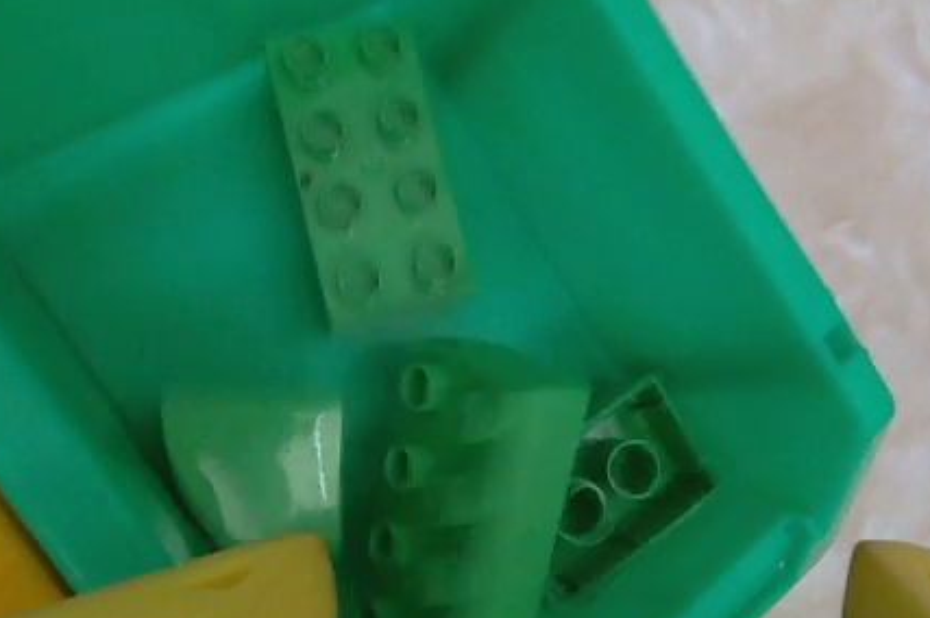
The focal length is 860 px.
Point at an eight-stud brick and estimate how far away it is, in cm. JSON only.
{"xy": [364, 177], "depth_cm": 18.2}
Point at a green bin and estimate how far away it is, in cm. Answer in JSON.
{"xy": [750, 240], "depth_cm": 15.3}
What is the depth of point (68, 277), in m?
0.17
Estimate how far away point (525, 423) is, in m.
0.15
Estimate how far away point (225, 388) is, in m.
0.18
